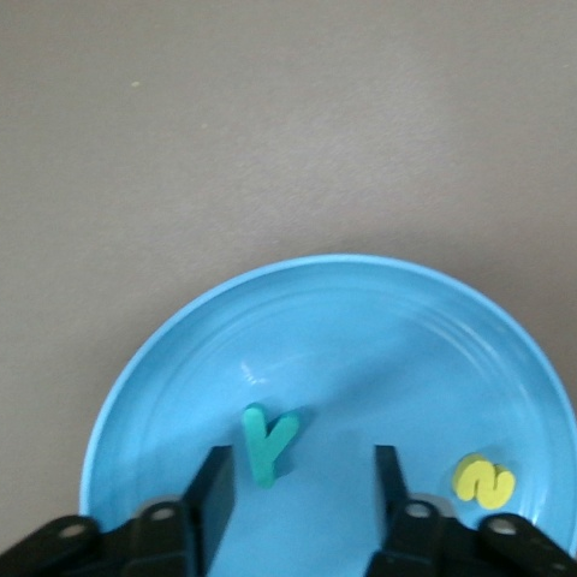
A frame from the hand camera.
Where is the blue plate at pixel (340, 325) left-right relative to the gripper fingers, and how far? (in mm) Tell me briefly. Maybe 14 mm right.
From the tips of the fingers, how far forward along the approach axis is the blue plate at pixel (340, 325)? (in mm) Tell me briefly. Still 30 mm.
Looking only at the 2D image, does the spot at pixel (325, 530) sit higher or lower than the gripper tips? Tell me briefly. The spot at pixel (325, 530) is lower in the 2D image.
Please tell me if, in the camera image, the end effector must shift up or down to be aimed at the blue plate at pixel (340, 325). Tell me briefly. That's a move up.
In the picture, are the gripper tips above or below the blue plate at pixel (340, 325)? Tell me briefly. In the picture, the gripper tips are below the blue plate at pixel (340, 325).
